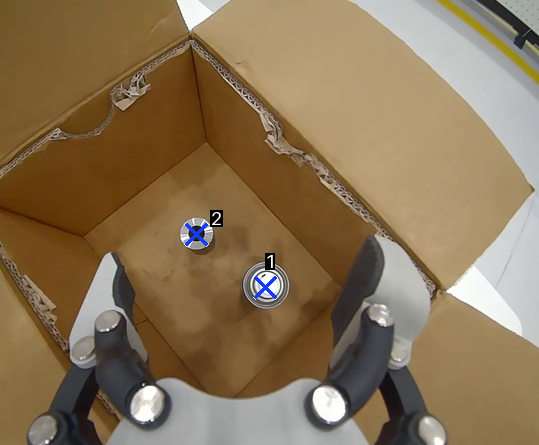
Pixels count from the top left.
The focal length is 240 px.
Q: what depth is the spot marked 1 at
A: 21.8 centimeters
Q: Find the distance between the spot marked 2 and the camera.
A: 28.8 centimeters
